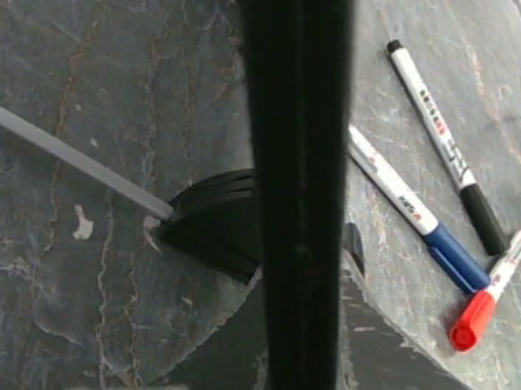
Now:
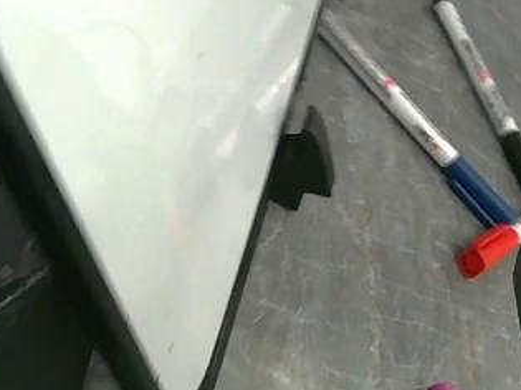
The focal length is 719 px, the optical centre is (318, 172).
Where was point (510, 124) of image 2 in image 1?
[468, 178]
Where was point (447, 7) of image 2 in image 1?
[403, 55]
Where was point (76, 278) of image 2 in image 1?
on the gripper
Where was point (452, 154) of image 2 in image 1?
[433, 223]
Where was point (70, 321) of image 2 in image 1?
on the gripper
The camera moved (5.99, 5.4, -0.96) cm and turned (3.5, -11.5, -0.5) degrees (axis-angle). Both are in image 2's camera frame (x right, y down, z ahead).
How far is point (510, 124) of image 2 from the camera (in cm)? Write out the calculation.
In image 1: (468, 178)
Lens distortion: small
Corrected for the turn = (468, 178) rotated by (-3.5, 11.5, 0.5) degrees = (628, 226)
Shift in x = 628 - 510 = 118 px
Pixels from centre = 628 - 318 = 310 px
Depth = (focal length * move right - pixels from centre * move ahead) / shift = (719 * 5.99 - 310 * (-0.96)) / 118 = (4306.81 - (-297.6)) / 118 = 4604.41 / 118 = 39.0 cm
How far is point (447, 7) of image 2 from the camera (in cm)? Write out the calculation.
In image 1: (403, 55)
Lens distortion: small
Corrected for the turn = (403, 55) rotated by (-3.5, 11.5, 0.5) degrees = (555, 97)
Shift in x = 555 - 447 = 108 px
Pixels from centre = 555 - 318 = 237 px
Depth = (focal length * move right - pixels from centre * move ahead) / shift = (719 * 5.99 - 237 * (-0.96)) / 108 = (4306.81 - (-227.52)) / 108 = 4534.33 / 108 = 42.0 cm
